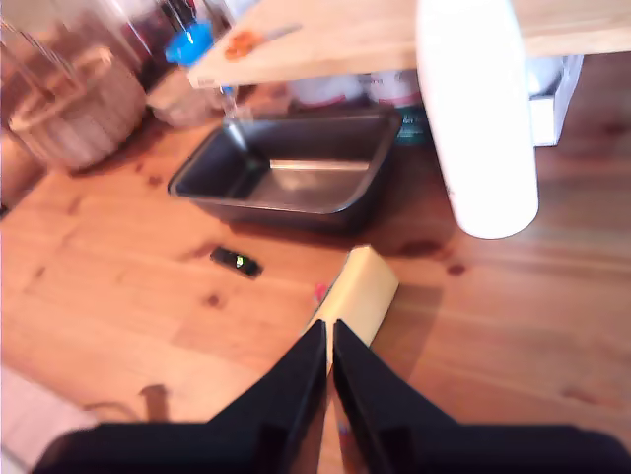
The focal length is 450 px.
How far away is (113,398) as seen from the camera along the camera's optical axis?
44.1 cm

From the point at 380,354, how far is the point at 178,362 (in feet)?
0.663

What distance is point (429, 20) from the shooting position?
28.3 centimetres

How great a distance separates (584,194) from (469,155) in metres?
0.134

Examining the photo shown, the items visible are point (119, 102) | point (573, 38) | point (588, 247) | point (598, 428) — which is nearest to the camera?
point (598, 428)

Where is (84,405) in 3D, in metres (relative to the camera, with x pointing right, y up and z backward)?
(-0.236, -0.168, -0.450)

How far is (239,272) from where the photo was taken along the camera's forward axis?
490mm

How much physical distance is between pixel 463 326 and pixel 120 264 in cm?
44.1

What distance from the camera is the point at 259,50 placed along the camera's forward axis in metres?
0.511

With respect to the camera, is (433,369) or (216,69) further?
(216,69)

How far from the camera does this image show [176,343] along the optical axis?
1.497 feet

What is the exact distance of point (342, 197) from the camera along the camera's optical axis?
506 mm

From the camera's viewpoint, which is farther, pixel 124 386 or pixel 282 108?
pixel 282 108

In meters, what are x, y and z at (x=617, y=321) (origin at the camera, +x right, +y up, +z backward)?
(0.205, -0.059, -0.312)

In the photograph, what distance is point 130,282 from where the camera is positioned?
21.67 inches

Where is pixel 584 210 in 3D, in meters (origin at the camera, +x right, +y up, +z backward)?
(0.221, 0.022, -0.379)

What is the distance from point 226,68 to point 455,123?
30.7 cm

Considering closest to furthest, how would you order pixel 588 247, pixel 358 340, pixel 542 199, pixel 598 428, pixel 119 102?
1. pixel 358 340
2. pixel 598 428
3. pixel 588 247
4. pixel 542 199
5. pixel 119 102

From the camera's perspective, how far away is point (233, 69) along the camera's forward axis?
0.507m

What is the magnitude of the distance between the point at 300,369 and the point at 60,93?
0.987 m

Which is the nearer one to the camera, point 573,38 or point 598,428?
point 598,428

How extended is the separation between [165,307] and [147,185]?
27.6 cm

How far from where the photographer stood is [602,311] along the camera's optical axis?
320mm
